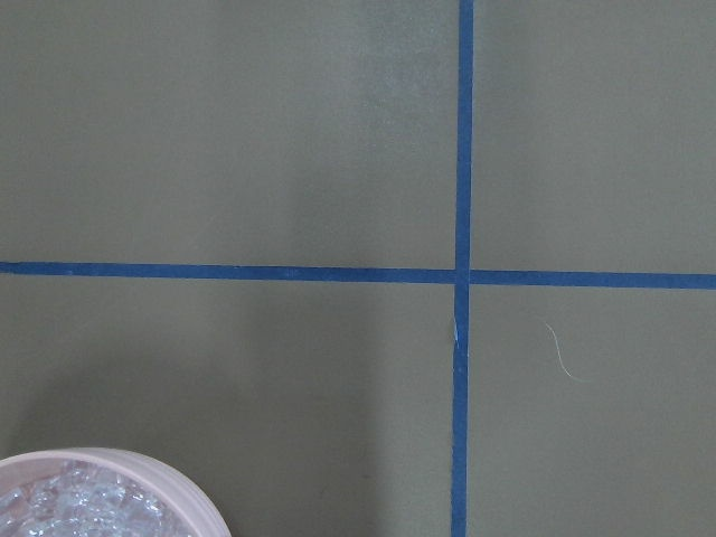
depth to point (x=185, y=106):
39.0 centimeters
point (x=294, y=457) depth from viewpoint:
36.4 centimeters
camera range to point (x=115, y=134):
39.4 centimeters
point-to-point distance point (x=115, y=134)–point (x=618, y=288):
38.2 centimeters
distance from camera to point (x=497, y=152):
36.6 centimeters
